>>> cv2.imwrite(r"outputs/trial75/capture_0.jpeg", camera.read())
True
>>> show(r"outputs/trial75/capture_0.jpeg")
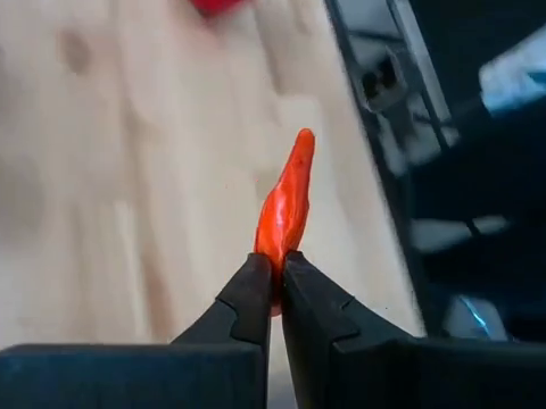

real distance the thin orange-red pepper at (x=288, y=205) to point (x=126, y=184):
0.16 meters
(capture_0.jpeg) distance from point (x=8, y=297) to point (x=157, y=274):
0.08 meters
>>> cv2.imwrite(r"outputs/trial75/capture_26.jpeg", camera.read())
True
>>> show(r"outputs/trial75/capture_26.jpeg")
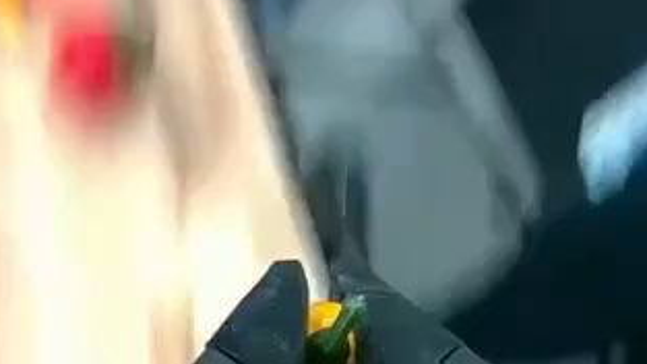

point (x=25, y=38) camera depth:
0.44 meters
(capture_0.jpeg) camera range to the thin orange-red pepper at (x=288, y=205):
0.11 meters
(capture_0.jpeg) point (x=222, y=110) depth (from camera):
0.29 meters
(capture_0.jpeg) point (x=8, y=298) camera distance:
0.18 meters
